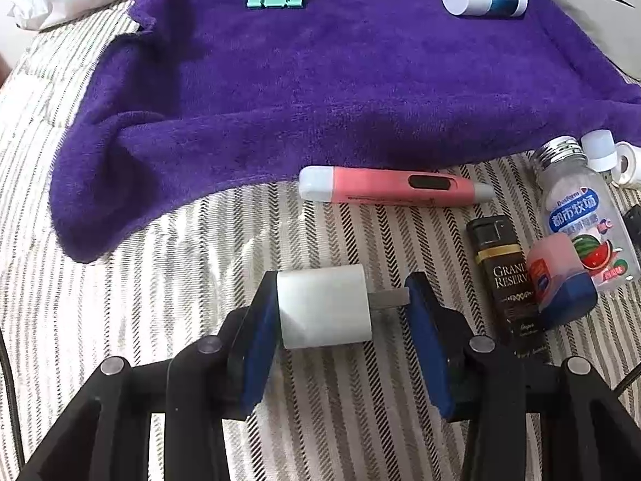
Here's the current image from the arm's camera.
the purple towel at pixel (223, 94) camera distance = 17.4 centimeters
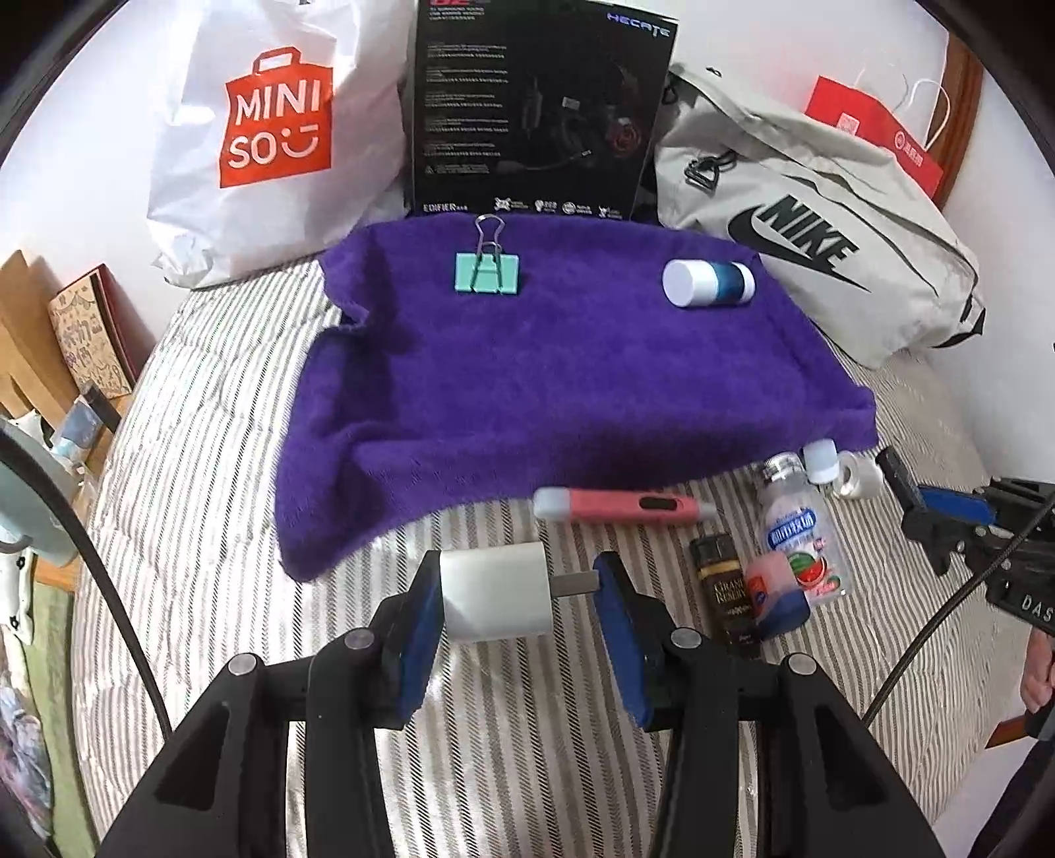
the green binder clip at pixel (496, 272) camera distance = 25.3 centimeters
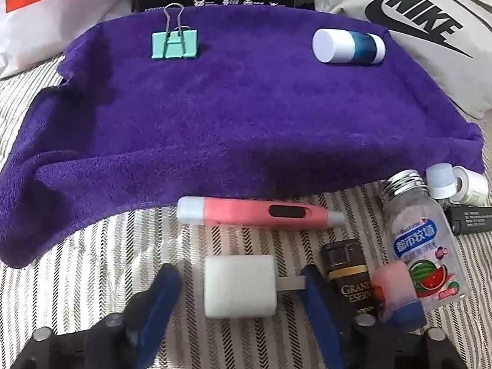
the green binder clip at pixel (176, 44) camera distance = 19.9 centimeters
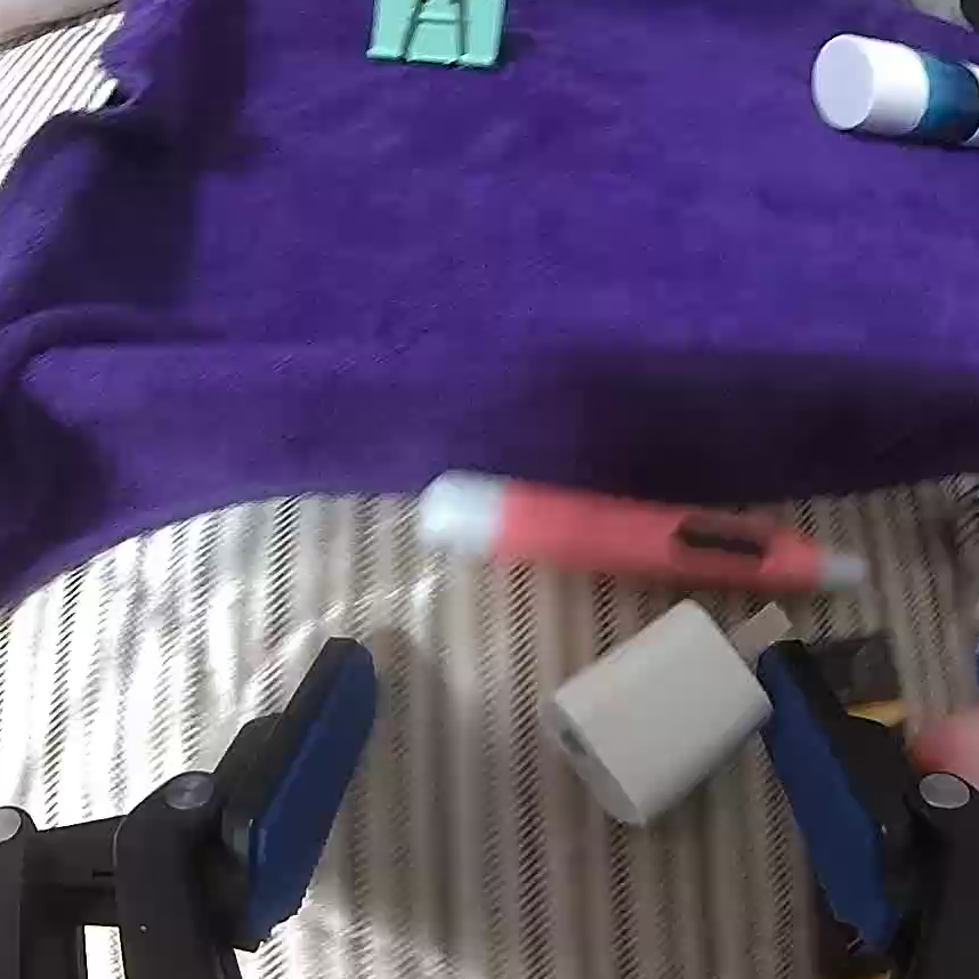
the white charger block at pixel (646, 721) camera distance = 10.0 centimeters
